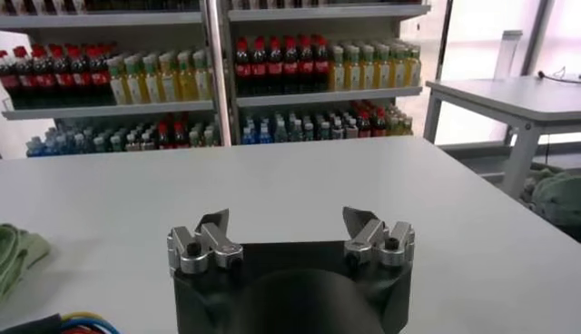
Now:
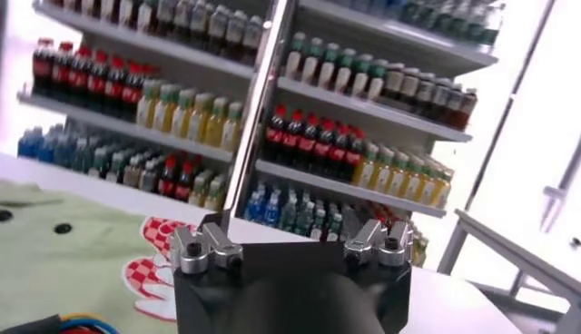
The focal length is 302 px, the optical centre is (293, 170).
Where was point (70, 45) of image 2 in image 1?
[22, 50]
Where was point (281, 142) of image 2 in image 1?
[252, 74]
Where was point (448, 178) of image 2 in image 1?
[417, 55]
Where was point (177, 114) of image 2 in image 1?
[149, 81]
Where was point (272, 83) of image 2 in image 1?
[225, 19]
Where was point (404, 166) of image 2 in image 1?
[372, 58]
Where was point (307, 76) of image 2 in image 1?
[254, 1]
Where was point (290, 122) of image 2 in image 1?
[254, 52]
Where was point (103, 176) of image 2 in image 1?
hidden
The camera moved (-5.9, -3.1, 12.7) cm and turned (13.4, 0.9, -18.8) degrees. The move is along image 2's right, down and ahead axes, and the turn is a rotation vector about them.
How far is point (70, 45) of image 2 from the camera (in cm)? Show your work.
Same point in image 1: (22, 50)
Lens distortion: small
Corrected for the turn = (22, 50) rotated by (-13.4, -0.9, 18.8) degrees = (77, 51)
Parallax in x = 77 − 70 = 7 px, too small to triangulate
Depth ≈ 124.5 cm
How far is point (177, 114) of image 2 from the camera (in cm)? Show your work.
Same point in image 1: (149, 81)
Lens distortion: small
Corrected for the turn = (149, 81) rotated by (-13.4, -0.9, 18.8) degrees = (175, 113)
Parallax in x = 175 − 177 = -2 px, too small to triangulate
Depth ≈ 126.4 cm
